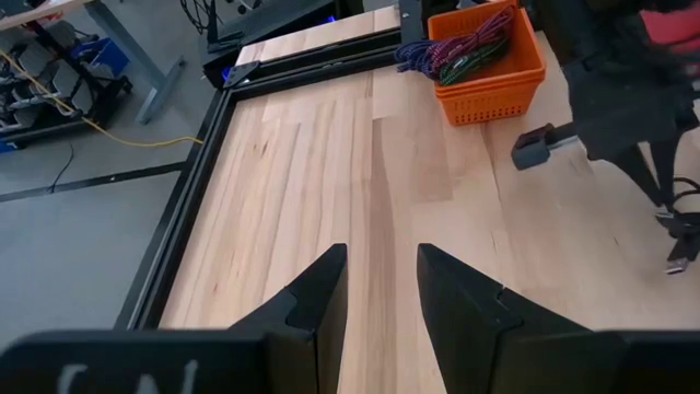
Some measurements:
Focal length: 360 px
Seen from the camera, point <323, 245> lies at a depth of 398 mm.
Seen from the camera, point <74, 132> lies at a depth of 2668 mm.
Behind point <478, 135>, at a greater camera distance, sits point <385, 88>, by 103 mm.
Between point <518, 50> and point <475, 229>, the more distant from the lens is point <518, 50>.
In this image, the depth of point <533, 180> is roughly 367 mm.
